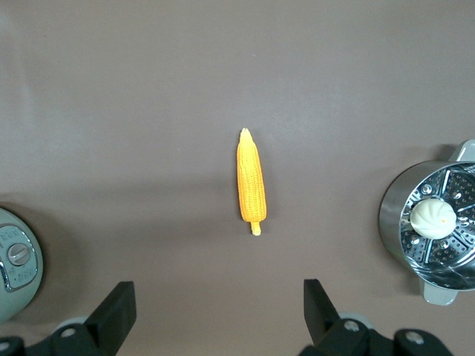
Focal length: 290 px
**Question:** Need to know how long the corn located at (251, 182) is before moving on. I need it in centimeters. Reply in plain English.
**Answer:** The estimate for the length of the corn located at (251, 182) is 21.0 centimeters.

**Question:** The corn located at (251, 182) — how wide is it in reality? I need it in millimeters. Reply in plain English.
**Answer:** The real-world width of the corn located at (251, 182) is close to 52 millimeters.

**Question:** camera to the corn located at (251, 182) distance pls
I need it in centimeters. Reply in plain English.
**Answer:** The corn located at (251, 182) has a depth from the camera of 53.8 centimeters.

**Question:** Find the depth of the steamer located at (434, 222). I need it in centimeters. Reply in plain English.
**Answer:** From the viewpoint of this photo, the steamer located at (434, 222) is 53.7 centimeters away.

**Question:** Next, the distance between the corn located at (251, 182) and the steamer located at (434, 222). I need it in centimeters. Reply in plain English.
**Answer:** The distance separating the corn located at (251, 182) and the steamer located at (434, 222) is roughly 35.5 centimeters.

